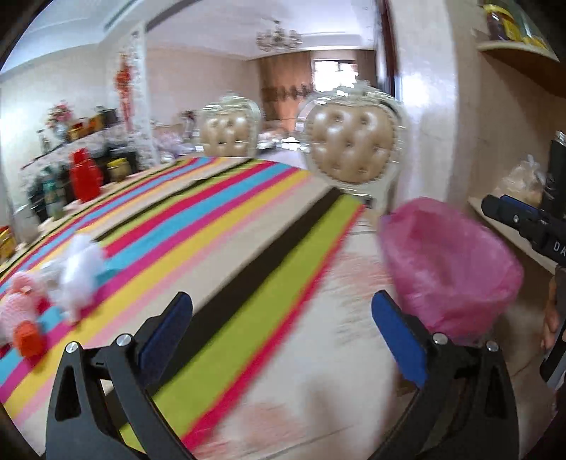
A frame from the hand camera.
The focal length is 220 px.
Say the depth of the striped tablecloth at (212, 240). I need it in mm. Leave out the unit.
330
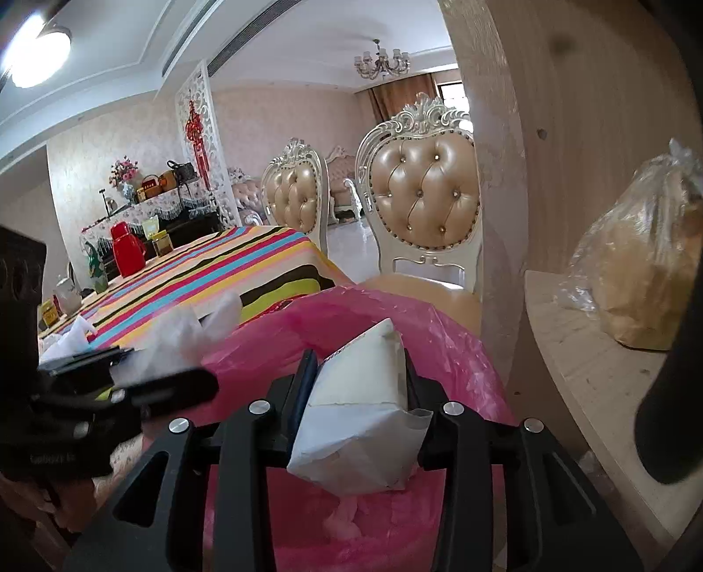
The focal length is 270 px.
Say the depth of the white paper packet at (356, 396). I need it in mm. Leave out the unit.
79
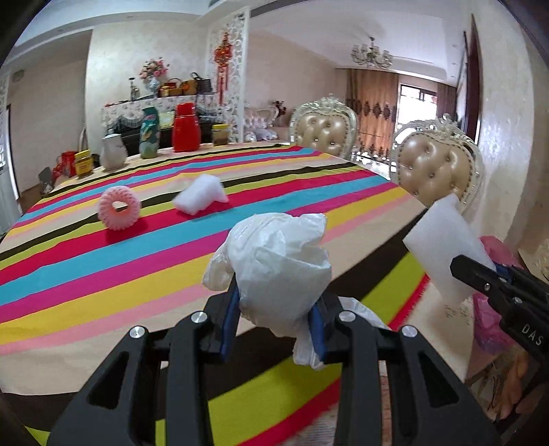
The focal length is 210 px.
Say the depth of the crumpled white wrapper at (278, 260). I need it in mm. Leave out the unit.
89
